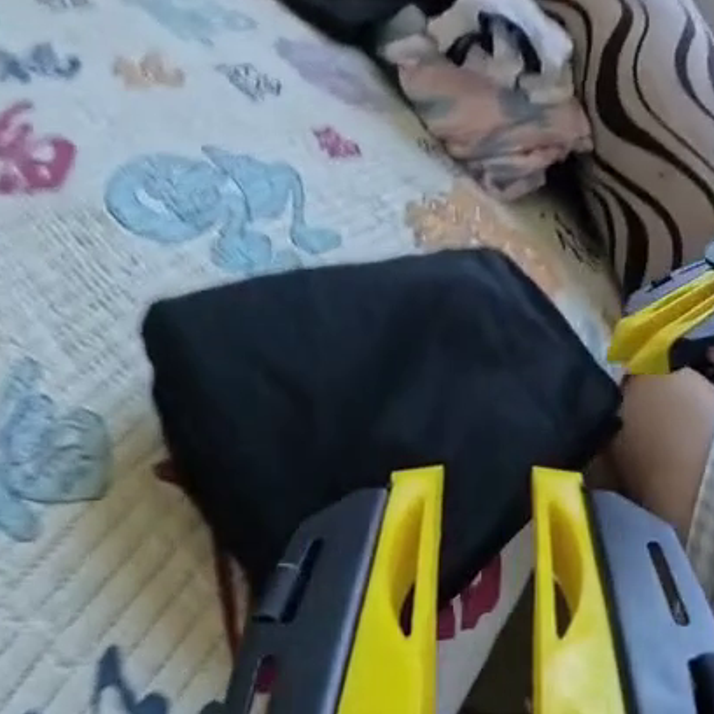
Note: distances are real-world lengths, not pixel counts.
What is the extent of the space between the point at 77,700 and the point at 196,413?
0.160 metres

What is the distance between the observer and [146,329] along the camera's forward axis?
0.914 feet

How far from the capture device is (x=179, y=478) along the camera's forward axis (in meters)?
0.283

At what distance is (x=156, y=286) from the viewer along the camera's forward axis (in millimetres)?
351

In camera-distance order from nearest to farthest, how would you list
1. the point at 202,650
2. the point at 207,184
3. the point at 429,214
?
the point at 202,650
the point at 207,184
the point at 429,214

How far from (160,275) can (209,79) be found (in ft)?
1.046

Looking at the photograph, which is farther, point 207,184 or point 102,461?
point 207,184

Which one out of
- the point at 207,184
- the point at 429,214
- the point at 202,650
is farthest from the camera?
the point at 429,214

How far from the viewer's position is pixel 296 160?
1.691 feet

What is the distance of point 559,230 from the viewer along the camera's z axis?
0.746 metres

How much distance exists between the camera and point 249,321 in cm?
30.0

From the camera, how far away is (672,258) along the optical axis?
0.635 meters

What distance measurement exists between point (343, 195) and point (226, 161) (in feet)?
0.410

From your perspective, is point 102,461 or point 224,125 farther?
point 224,125

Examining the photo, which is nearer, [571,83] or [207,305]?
[207,305]

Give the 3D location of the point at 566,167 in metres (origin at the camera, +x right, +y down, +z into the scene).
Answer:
(0.342, -0.346, 0.788)

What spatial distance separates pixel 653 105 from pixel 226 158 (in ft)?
2.039

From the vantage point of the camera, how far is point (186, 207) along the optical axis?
16.03 inches

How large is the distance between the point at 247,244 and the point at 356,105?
1.172 feet

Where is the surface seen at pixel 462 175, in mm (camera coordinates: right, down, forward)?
(140, -266, 689)

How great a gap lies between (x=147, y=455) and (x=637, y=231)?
0.722 metres

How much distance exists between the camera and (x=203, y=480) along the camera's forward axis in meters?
0.265

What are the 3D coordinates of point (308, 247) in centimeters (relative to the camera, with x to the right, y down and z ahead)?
(-4.5, -9.7, 44.7)
